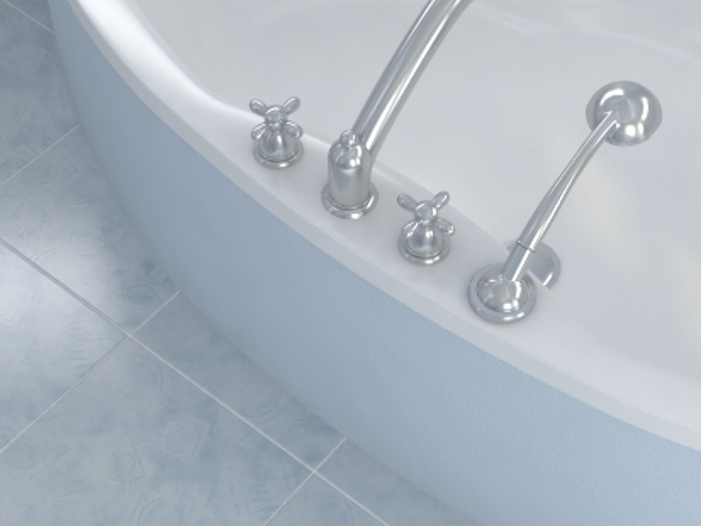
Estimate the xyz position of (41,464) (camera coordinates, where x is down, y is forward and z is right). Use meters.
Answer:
(0.26, 2.00, -0.39)

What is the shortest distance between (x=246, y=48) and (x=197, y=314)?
0.49 m

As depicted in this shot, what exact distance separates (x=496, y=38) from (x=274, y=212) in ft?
2.72

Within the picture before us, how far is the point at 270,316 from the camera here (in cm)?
194

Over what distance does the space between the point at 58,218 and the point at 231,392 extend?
15.6 inches

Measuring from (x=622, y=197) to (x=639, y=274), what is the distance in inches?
5.6

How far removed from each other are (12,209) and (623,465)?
1037 millimetres

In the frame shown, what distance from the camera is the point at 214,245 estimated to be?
6.37 ft

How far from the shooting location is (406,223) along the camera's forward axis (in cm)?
166

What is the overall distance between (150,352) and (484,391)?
59cm

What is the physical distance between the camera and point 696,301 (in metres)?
2.11

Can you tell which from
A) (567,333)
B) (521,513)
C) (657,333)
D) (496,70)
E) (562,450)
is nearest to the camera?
(567,333)

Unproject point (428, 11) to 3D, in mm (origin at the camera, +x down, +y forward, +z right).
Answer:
(-270, 1603, 83)

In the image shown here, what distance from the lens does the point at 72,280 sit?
217 cm

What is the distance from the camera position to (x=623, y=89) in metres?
1.59

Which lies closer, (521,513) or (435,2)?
(435,2)

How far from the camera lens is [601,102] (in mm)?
1592

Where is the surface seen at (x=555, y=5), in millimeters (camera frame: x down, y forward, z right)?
(-420, 2421, 334)

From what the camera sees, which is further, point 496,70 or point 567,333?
point 496,70

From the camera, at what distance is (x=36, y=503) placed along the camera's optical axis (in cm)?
197

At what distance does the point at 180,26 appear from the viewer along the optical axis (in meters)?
2.30

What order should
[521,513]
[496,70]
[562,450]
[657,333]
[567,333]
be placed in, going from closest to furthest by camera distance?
1. [567,333]
2. [562,450]
3. [521,513]
4. [657,333]
5. [496,70]

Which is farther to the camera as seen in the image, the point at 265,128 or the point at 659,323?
the point at 659,323
